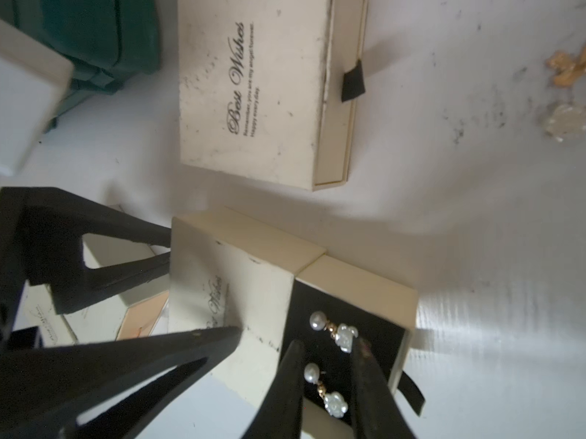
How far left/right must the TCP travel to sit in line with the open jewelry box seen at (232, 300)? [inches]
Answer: Should be 1.8 inches left.
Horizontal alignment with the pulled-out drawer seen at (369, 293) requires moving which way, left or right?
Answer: For the pulled-out drawer seen at (369, 293), it's right.
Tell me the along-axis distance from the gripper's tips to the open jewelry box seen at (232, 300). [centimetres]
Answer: Close to 3.0 centimetres.
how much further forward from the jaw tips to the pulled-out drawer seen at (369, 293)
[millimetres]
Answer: Approximately 20 millimetres.
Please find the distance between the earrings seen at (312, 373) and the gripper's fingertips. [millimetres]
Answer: 16 millimetres away.
